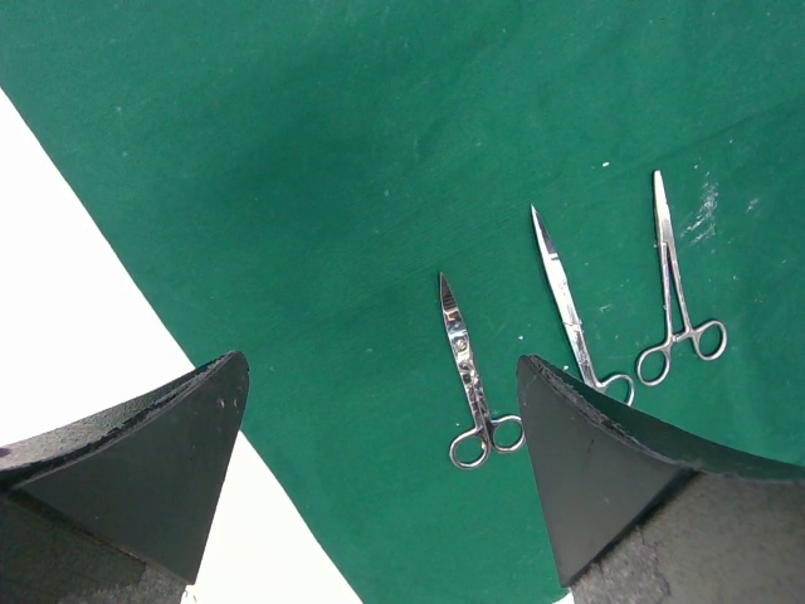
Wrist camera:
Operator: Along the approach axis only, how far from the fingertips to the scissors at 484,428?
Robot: Approx. 5.7 cm.
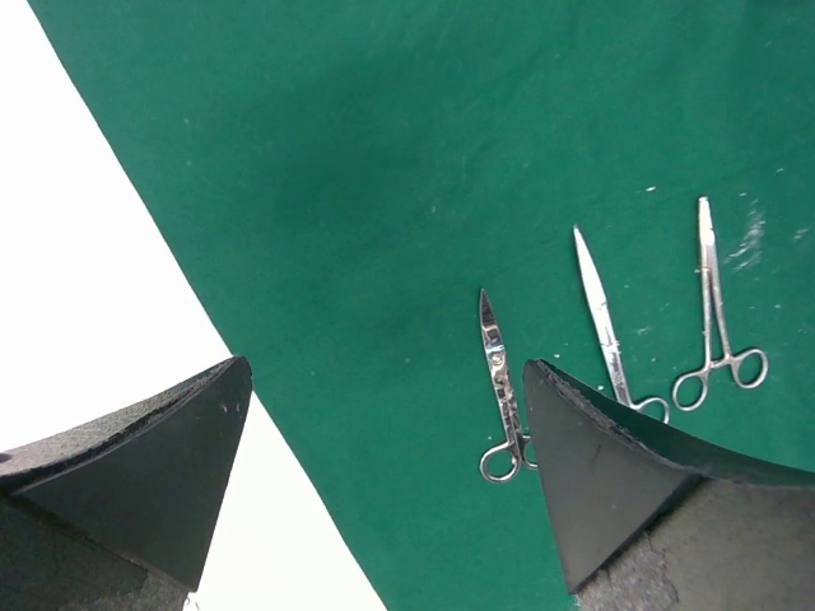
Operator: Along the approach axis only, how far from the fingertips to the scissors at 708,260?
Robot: Approx. 12.9 cm.
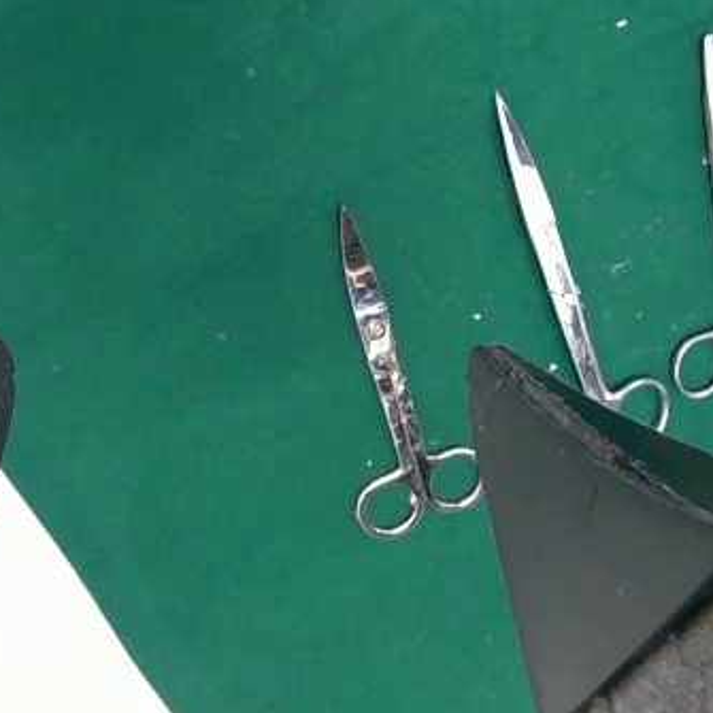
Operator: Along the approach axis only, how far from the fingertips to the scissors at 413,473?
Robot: Approx. 5.6 cm.
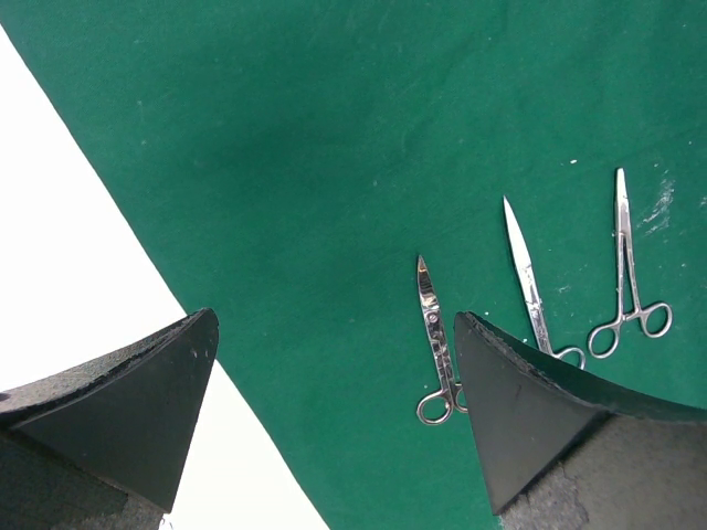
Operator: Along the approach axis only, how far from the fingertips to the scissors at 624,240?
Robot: Approx. 11.6 cm.
